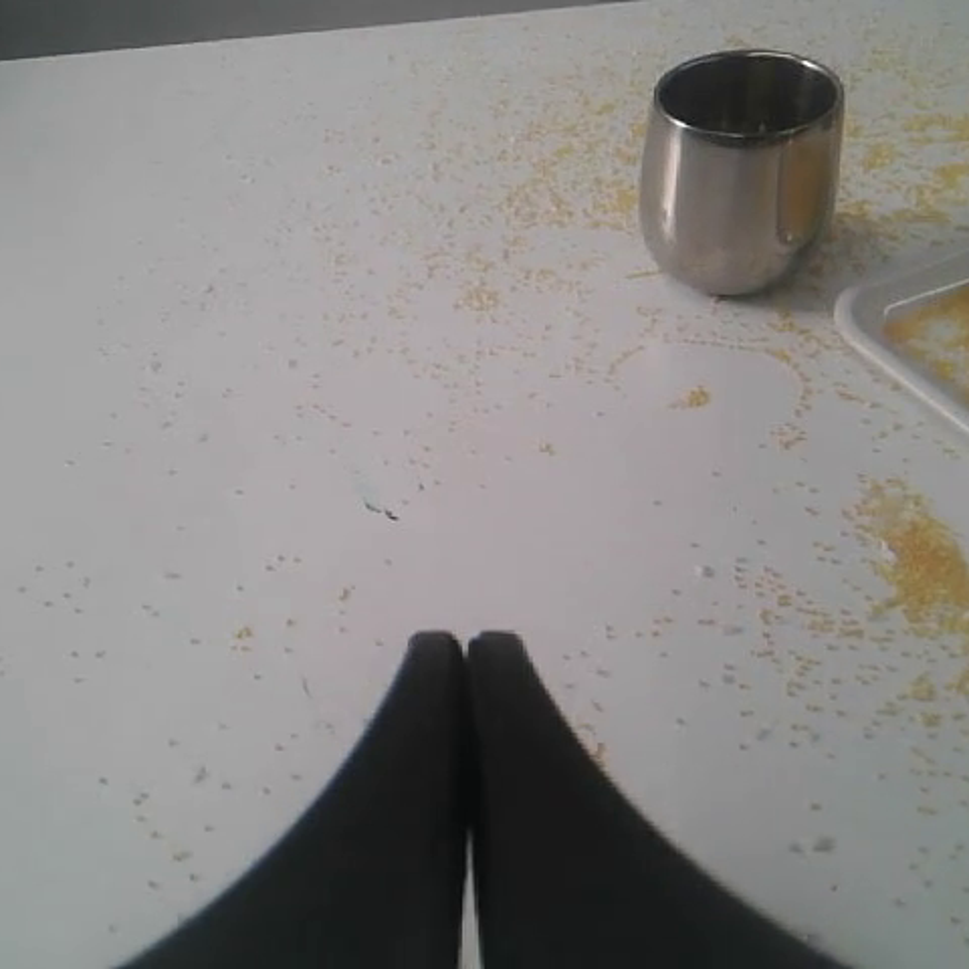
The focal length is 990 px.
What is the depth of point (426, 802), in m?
0.08
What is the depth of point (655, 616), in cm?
28.9
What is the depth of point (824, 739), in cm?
25.6
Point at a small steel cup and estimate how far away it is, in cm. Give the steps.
Pixel: (756, 156)
Edges: (727, 295), (752, 50)
Size in the image = √((752 - 727)² + (295 - 50)²) = 246 px
Actual size ≈ 9.4 cm
Depth = focal length × actual size / size in the image = 990 × 9.4 / 246 = 37.8 cm
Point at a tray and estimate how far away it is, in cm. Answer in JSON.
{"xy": [899, 291], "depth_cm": 38.1}
